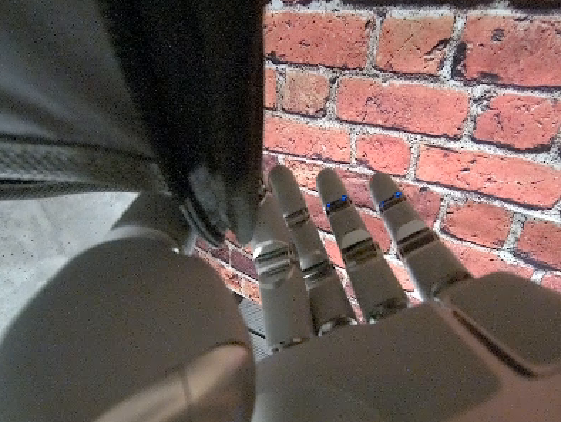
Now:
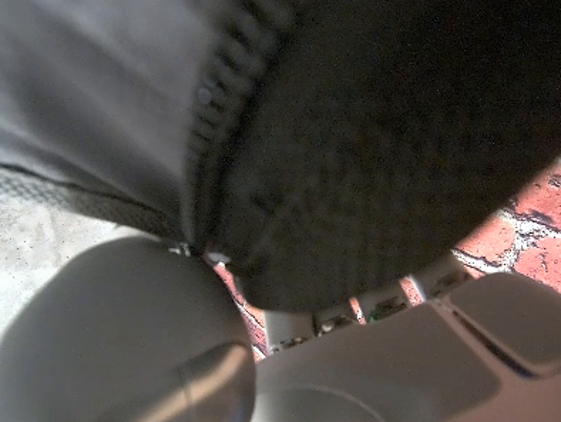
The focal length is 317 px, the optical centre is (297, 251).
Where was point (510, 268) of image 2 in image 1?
[470, 137]
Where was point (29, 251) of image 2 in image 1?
[31, 244]
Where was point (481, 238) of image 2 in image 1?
[440, 115]
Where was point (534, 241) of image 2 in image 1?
[487, 103]
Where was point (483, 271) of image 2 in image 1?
[447, 148]
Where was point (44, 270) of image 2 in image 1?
[51, 259]
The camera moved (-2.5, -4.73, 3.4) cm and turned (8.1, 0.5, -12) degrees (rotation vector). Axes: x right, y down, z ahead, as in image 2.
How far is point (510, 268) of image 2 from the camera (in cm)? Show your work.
Match in image 1: (470, 137)
Lens distortion: small, but non-square pixels can throw off triangulation
Depth ≈ 39.4 cm
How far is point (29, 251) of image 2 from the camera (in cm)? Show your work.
Match in image 1: (31, 244)
Lens distortion: small
Corrected for the turn = (31, 244) rotated by (-8.1, -0.5, 12) degrees = (30, 233)
Parallax in y = 233 - 251 = -18 px
Pixels from centre = 233 - 251 = -18 px
Depth = (focal length × move down - pixels from centre × move ahead) / parallax = (317 × (-4.73) - (-18) × 3.4) / (-18) = (-1499.41 - (-61.2)) / (-18) = -1438.21 / (-18) = 79.9 cm
